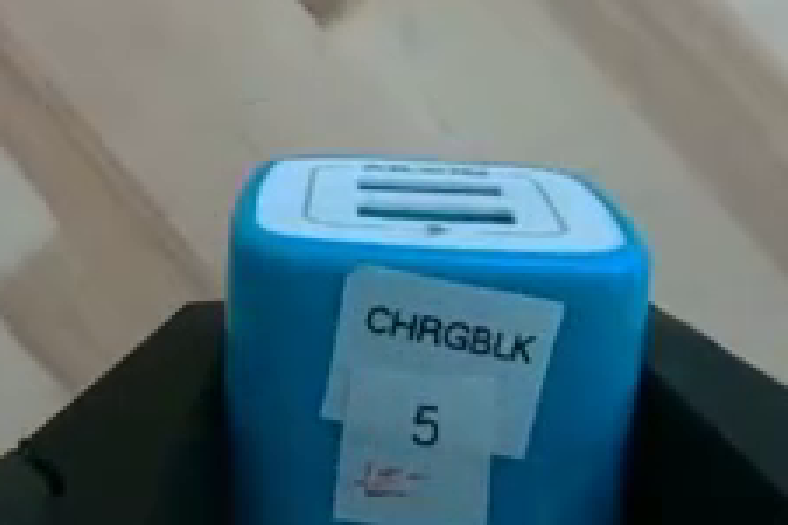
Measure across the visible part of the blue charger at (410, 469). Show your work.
Actual size ≈ 3.0 cm
Endpoints: (232, 459), (620, 481)
Size in pixels = √((620 - 232)² + (481 - 459)²) = 389 px
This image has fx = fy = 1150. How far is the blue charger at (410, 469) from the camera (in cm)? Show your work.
Distance = focal length × actual size / size in pixels = 1150 × 3.0 / 389 = 8.9 cm
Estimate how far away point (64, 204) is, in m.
0.154
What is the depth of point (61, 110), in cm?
15.7
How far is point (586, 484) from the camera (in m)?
0.088
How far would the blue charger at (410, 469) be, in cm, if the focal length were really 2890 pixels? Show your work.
Distance = focal length × actual size / size in pixels = 2890 × 3.0 / 389 = 22.3 cm
